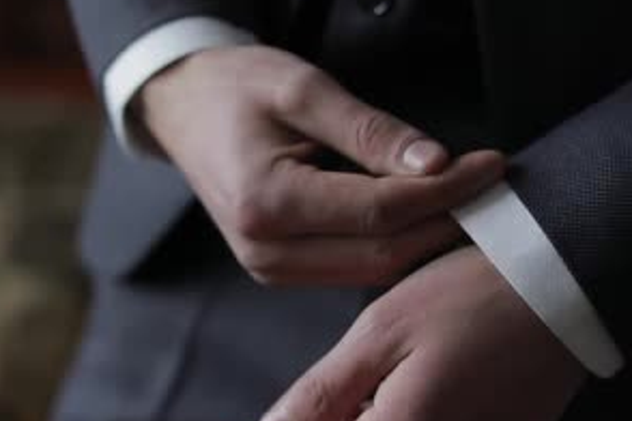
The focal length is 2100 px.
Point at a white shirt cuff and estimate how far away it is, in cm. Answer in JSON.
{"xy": [540, 276], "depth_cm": 80.1}
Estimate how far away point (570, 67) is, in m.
0.872
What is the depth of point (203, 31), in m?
0.897
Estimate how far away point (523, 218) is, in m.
0.807
